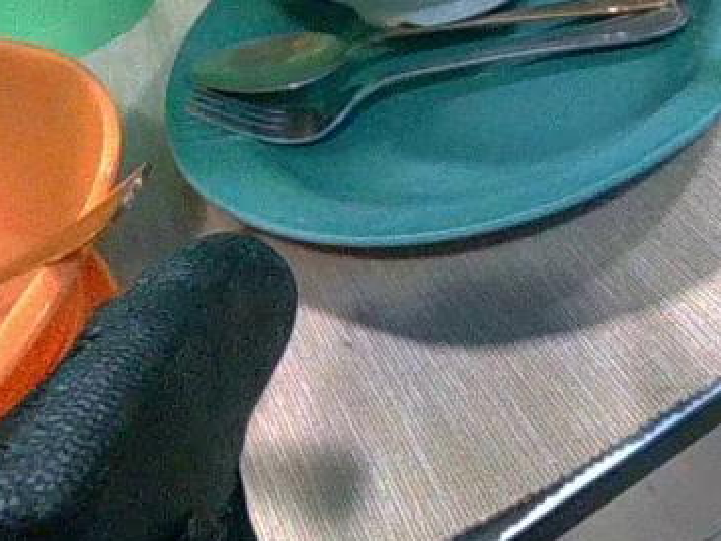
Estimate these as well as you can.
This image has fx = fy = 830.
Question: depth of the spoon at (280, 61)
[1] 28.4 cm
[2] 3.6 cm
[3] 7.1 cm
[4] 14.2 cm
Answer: 1

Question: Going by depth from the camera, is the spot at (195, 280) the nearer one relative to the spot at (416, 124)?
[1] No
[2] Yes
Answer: 2

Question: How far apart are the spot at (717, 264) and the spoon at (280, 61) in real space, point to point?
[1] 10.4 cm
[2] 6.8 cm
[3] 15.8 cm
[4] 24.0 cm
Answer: 3

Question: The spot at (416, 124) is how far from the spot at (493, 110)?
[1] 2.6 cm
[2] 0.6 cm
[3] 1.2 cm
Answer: 1

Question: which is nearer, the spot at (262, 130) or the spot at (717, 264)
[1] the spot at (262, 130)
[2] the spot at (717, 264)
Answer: 2

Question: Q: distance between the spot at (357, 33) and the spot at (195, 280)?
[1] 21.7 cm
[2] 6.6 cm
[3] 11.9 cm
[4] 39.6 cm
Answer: 1

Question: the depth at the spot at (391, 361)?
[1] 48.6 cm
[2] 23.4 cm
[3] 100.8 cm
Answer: 2

